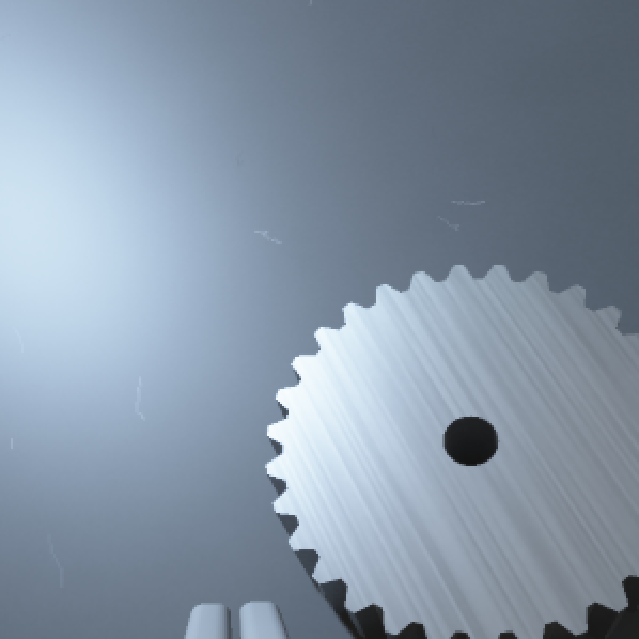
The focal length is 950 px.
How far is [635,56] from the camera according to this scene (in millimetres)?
154

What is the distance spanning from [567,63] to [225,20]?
6.0cm

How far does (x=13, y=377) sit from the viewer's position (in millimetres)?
143

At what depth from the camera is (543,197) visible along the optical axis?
0.473 feet

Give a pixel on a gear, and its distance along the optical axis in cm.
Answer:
(501, 518), 10.6 cm

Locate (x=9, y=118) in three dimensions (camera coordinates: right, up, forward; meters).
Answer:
(-0.056, 0.036, 0.170)

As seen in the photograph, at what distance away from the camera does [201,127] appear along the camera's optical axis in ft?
0.53

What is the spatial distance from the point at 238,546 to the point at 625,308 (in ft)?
0.20

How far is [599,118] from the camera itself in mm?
150

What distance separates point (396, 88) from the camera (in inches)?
6.26

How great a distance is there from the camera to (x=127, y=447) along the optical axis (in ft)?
0.44

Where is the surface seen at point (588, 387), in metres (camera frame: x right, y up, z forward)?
(0.031, -0.008, 0.112)

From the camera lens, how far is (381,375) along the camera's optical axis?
11.7cm
